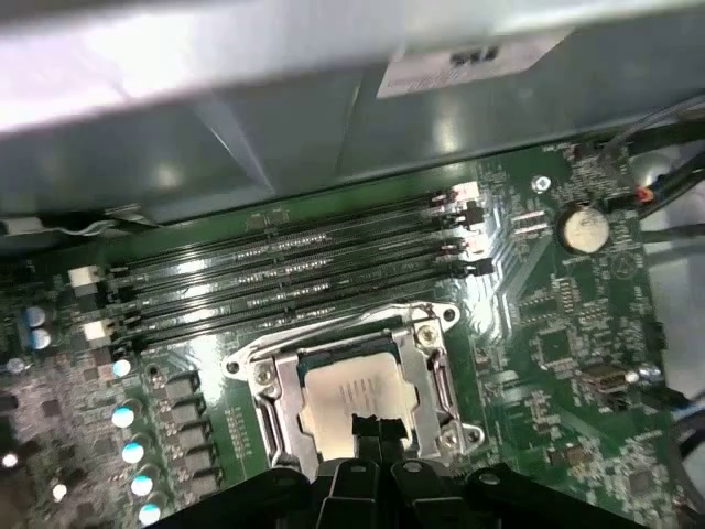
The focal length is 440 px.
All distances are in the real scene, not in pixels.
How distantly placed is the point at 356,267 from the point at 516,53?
4.70 inches

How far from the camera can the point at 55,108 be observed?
0.106 ft

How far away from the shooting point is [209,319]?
0.182 meters

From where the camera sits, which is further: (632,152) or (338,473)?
(632,152)

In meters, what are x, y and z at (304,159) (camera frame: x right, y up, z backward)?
(-0.014, 0.032, -0.126)

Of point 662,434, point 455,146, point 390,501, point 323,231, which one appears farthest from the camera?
point 662,434

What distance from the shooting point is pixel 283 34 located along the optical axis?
3.4 cm

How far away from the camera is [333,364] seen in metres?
0.180

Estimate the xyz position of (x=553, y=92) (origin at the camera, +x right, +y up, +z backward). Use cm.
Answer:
(5.1, 4.5, -11.0)

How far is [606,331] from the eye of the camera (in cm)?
20.0

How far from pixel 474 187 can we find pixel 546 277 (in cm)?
5.9

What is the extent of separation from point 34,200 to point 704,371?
0.969 feet

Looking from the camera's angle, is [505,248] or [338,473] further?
[505,248]

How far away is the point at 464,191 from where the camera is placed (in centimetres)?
17.2

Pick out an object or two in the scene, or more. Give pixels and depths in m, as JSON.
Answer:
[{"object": "green motherboard", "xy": [563, 332], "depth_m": 0.198}, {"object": "cpu", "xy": [344, 387], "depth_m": 0.181}]

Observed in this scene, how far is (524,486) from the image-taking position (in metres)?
0.105

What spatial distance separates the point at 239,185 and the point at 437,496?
112mm

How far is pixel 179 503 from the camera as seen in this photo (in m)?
0.185
